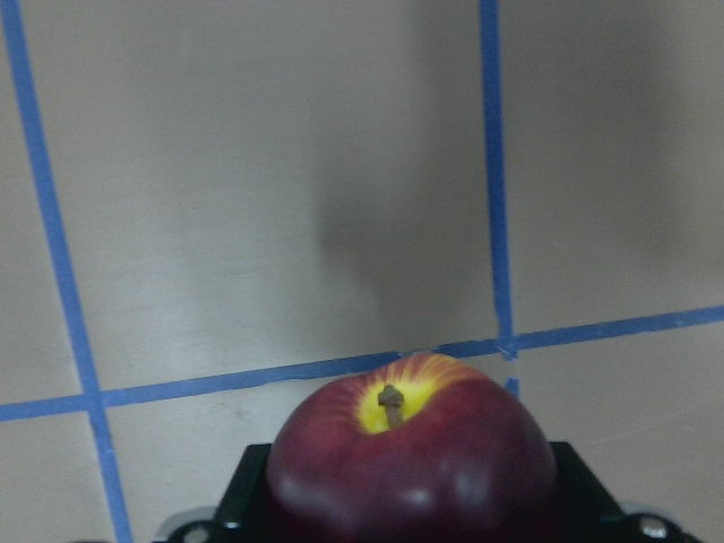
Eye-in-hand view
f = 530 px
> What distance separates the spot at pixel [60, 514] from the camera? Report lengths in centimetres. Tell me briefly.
I'd say 32.7 centimeters.
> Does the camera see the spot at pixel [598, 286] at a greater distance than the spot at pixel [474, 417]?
Yes
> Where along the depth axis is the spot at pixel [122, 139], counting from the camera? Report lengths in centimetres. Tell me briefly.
It's about 27.7 centimeters away.
